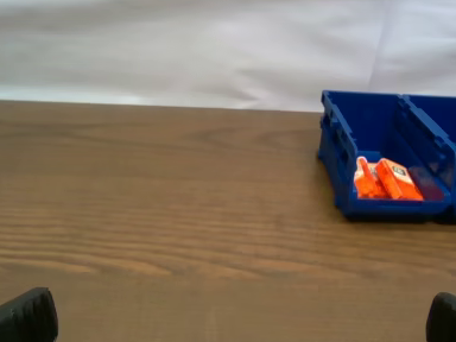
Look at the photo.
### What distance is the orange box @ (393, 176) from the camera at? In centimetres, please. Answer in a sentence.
The orange box @ (393, 176) sits 38.7 centimetres from the camera.

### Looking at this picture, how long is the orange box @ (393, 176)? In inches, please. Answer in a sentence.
The estimated length of the orange box @ (393, 176) is 1.9 inches.

